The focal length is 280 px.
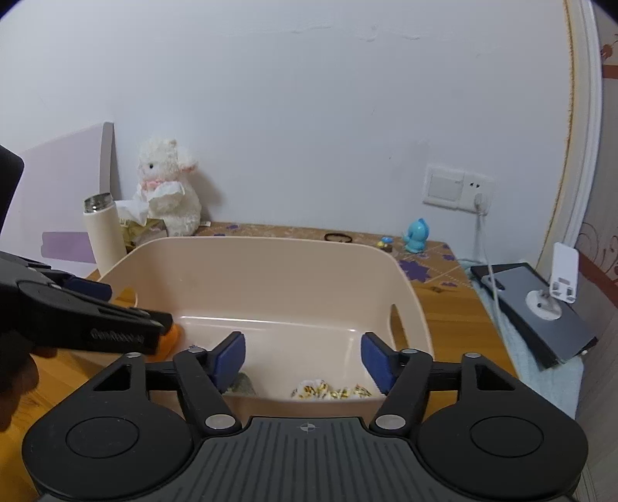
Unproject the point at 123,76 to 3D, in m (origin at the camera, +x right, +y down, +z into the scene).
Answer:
(-0.457, -0.488, 0.489)

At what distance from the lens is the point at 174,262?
32.9 centimetres

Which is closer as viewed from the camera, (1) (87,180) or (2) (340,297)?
(2) (340,297)

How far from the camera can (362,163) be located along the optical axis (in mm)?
568

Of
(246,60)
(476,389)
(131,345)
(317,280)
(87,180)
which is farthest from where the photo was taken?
(87,180)

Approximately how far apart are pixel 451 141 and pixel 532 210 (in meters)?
0.288

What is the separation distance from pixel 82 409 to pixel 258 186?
0.615 meters

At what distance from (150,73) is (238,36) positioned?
0.233 metres

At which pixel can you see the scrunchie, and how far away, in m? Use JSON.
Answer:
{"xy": [331, 390], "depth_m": 0.267}

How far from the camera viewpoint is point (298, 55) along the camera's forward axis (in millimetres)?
462

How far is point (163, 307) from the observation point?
34.2cm

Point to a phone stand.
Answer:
(556, 290)

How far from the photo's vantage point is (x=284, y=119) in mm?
538

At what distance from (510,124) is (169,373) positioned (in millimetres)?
723

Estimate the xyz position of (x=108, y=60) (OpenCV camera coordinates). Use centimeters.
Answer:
(-51.3, -54.8, 46.1)

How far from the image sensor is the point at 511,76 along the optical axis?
401 millimetres

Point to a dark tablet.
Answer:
[564, 333]

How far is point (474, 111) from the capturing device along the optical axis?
467 millimetres

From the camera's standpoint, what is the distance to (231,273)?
0.336 m

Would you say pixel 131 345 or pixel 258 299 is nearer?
pixel 131 345
